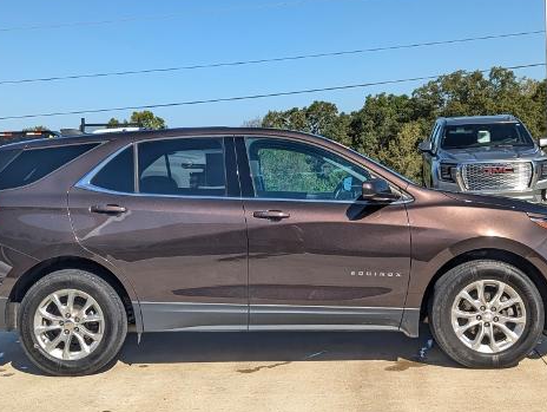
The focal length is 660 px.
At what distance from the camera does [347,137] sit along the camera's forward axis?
31002 millimetres

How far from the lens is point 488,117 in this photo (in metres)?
12.4

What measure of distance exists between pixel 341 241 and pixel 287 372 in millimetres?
1067

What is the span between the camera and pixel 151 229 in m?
4.80

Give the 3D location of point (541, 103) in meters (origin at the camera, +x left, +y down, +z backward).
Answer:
(-14.84, -5.69, -37.03)

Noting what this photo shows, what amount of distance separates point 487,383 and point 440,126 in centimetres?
864

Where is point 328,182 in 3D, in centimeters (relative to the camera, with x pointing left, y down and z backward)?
(-41, -18, -499)

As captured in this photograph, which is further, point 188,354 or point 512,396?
point 188,354

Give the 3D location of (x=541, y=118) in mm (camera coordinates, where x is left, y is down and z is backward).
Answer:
(-13467, -4393, -33624)

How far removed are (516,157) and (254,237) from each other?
7.28m

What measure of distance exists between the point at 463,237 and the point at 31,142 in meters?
3.40

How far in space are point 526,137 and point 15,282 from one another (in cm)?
976

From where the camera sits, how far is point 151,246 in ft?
15.7

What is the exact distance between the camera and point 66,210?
4851 mm

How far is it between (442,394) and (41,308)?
290 centimetres

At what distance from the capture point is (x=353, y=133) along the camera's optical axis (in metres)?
34.6

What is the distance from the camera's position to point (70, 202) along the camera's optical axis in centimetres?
487

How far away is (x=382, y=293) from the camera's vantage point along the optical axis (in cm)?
484

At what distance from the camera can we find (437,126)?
12878 mm

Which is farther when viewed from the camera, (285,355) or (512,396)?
(285,355)
